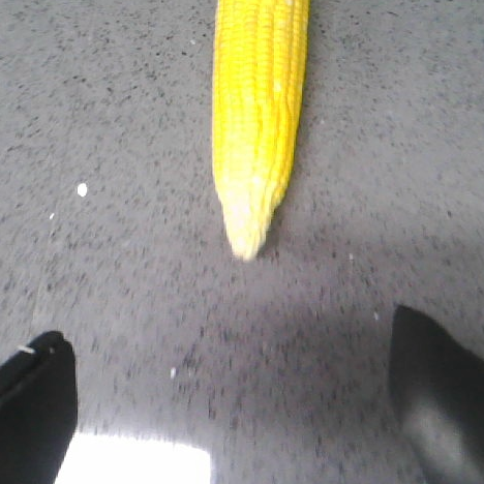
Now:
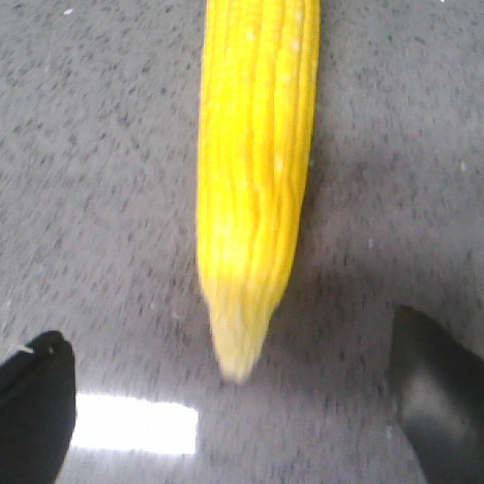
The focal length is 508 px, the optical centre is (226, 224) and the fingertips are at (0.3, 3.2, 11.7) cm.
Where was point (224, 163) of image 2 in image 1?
[234, 87]
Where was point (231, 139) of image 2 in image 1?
[239, 68]
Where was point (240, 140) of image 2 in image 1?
[246, 68]
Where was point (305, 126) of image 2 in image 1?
[298, 63]
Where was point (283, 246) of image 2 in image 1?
[282, 152]
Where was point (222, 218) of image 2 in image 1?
[232, 128]
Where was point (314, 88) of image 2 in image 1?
[306, 37]
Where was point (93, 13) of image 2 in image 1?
out of view
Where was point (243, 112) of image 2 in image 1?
[249, 48]
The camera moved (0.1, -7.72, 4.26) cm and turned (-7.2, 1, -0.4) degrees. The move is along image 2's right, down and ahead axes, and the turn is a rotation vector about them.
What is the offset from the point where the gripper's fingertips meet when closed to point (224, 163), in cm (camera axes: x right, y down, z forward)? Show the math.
Match in image 1: (234, 87)
Lens distortion: small
With the camera's turn undone = (234, 87) rotated by (7.2, -1, 0.4) degrees = (227, 16)
Parallax in y = 16 - 163 = -147 px
Pixels from centre = 16 - 224 = -208 px
Depth = (focal length · move down - pixels from centre · move ahead) / parallax = (508 · (-7.72) - (-208) · 4.26) / (-147) = (-3921.76 - (-886.08)) / (-147) = -3035.68 / (-147) = 20.7 cm
Right of the camera = (x - centre x) · depth / focal length = (224 - 226) · 20.7 / 508 = -0.1 cm
Down from the camera = (y - centre y) · depth / focal length = (163 - 224) · 20.7 / 508 = -2.5 cm
Offset = (right, down, depth) - fingertips = (-0.1, -2.5, 20.7) - (0.3, 3.2, 11.7) = (-0.4, -5.7, 9.0) cm
Would the fingertips close on that exact spot? no
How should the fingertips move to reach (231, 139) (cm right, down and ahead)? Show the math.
Match in image 1: (239, 68)
Lens distortion: small
With the camera's turn undone = (239, 68) rotated by (7.2, -1, 0.4) degrees = (232, -5)
Parallax in y = -5 - 139 = -144 px
Pixels from centre = -5 - 224 = -229 px
Depth = (focal length · move down - pixels from centre · move ahead) / parallax = (508 · (-7.72) - (-229) · 4.26) / (-144) = (-3921.76 - (-975.54)) / (-144) = -2946.22 / (-144) = 20.5 cm
Right of the camera = (x - centre x) · depth / focal length = (231 - 226) · 20.5 / 508 = 0.2 cm
Down from the camera = (y - centre y) · depth / focal length = (139 - 224) · 20.5 / 508 = -3.4 cm
Offset = (right, down, depth) - fingertips = (0.2, -3.4, 20.5) - (0.3, 3.2, 11.7) = (-0.1, -6.6, 8.8) cm
Would the fingertips close on that exact spot? no
